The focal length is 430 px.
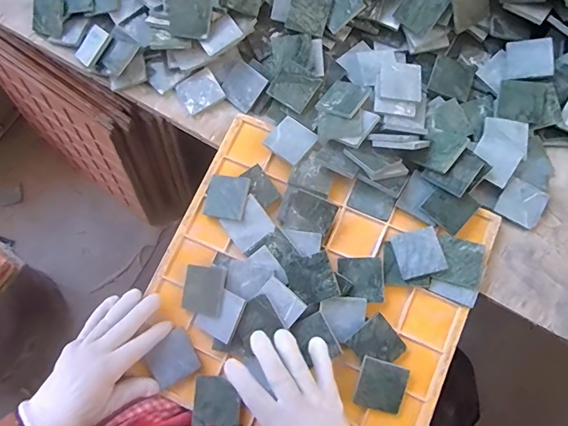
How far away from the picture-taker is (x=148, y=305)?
1.516 ft

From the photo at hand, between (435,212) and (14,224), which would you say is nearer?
(435,212)

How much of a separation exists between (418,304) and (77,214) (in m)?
0.882

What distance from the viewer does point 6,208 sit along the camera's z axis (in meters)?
1.042

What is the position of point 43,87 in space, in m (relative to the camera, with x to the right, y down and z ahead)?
(-0.424, -0.221, 0.753)

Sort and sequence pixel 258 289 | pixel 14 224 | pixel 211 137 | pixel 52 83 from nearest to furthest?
pixel 258 289 < pixel 211 137 < pixel 52 83 < pixel 14 224

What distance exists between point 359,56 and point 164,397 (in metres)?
0.454

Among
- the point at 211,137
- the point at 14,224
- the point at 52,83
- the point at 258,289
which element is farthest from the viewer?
the point at 14,224

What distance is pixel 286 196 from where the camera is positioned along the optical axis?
493mm

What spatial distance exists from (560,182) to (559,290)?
0.131 metres

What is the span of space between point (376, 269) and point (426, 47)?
0.291 m

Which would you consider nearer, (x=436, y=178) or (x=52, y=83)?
(x=436, y=178)

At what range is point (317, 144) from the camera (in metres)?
0.509

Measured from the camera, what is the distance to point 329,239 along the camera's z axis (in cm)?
48.6

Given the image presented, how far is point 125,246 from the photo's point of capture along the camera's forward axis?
1.003 metres

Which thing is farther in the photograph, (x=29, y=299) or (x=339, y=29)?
(x=29, y=299)

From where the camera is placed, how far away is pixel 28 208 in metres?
1.052

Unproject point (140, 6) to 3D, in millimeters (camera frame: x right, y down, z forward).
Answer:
(-191, -274, 566)

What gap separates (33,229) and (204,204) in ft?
2.396

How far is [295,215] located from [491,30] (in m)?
0.340

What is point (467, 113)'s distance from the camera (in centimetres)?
51.6

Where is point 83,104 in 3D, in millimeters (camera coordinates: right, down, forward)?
(-338, -184, 721)

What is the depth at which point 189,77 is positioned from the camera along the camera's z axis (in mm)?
561
